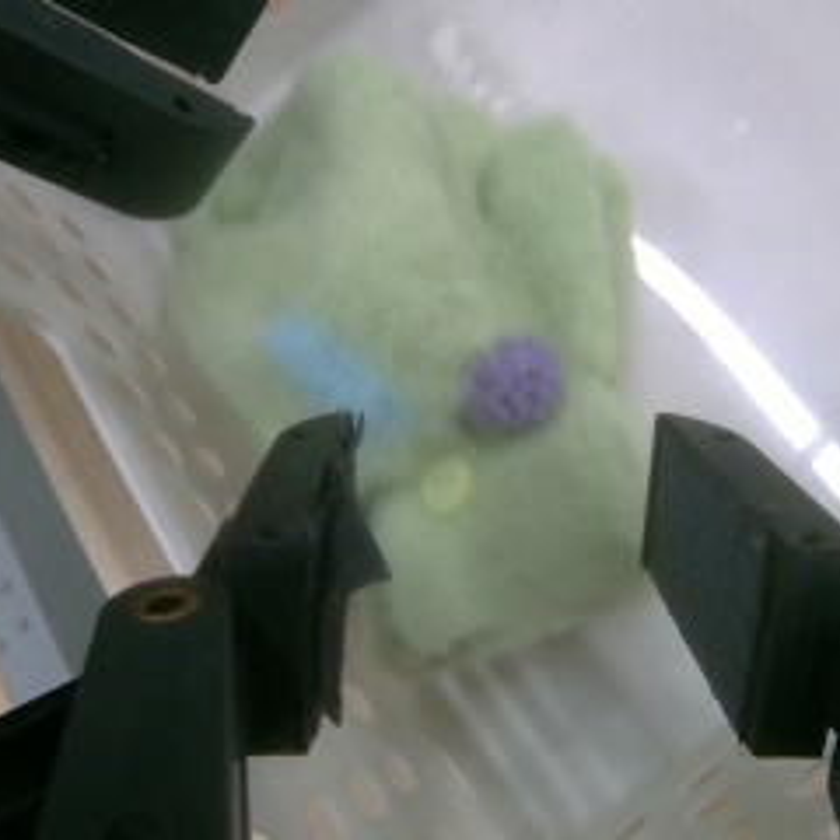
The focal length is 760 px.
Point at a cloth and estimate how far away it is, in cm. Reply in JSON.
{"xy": [428, 264], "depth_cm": 12.0}
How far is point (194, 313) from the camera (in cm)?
13.9
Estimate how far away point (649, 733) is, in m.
0.149
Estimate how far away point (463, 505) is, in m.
0.130
